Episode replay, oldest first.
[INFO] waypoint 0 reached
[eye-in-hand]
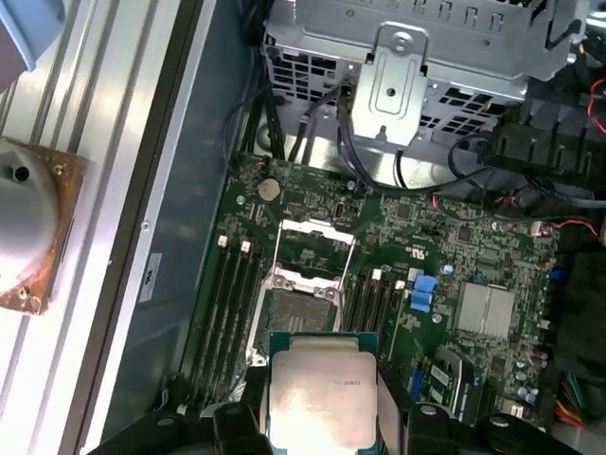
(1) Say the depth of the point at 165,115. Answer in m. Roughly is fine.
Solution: 0.19 metres
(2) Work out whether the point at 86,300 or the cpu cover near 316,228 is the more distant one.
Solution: the point at 86,300
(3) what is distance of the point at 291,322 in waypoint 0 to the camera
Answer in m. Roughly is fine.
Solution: 0.33 metres
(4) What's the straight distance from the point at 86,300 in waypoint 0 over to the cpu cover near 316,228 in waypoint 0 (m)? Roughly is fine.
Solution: 0.24 metres
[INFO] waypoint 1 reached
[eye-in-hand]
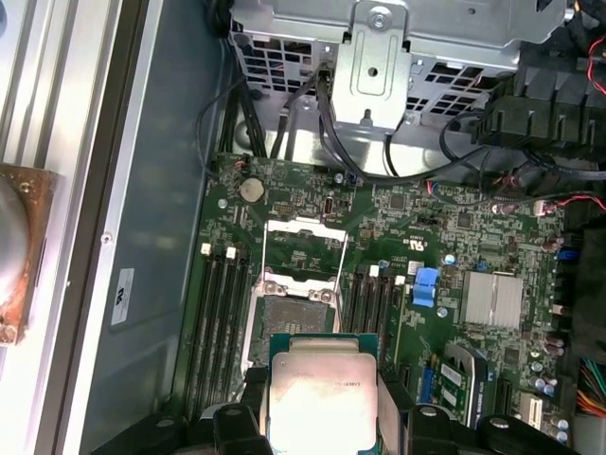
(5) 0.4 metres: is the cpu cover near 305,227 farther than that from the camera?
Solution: no
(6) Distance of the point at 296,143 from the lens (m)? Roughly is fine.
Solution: 0.34 metres
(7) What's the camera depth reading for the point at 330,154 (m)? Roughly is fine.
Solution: 0.26 metres
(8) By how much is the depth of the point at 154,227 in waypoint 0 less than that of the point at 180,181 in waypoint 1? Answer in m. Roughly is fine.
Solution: 0.07 metres
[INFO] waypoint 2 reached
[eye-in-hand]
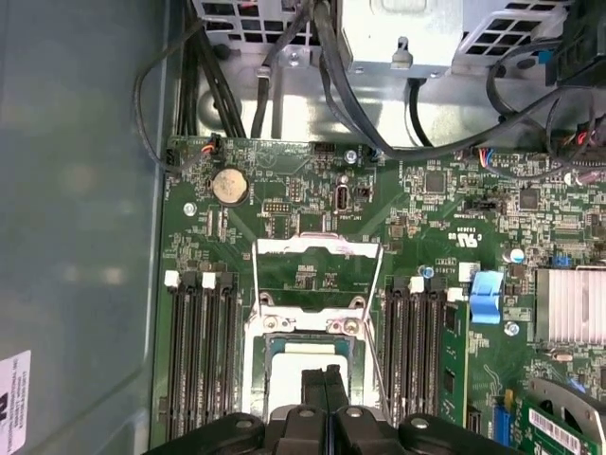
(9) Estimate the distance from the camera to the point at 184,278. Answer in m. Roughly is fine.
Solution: 0.20 metres
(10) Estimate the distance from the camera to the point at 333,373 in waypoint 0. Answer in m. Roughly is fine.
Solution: 0.15 metres
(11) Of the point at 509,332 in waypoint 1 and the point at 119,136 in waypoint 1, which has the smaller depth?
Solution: the point at 119,136 in waypoint 1
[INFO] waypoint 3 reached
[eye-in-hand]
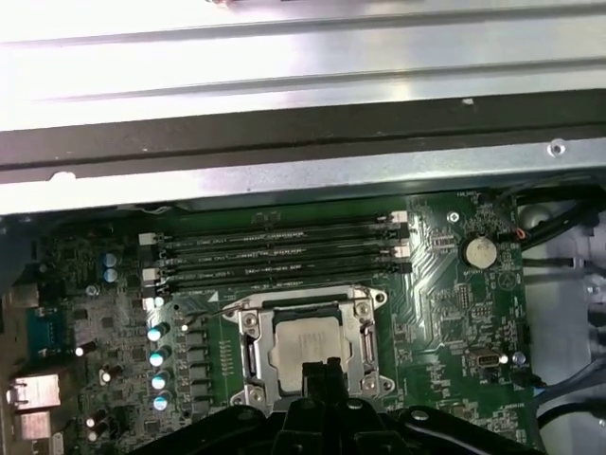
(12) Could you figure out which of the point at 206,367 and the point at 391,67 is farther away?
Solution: the point at 391,67
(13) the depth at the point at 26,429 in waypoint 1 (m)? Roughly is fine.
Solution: 0.33 metres
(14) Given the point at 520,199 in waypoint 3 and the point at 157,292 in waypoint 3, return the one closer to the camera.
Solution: the point at 157,292 in waypoint 3
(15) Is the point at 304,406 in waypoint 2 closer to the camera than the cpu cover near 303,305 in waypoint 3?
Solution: yes
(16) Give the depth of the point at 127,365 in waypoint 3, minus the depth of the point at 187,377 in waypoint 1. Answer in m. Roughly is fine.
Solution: -0.07 metres
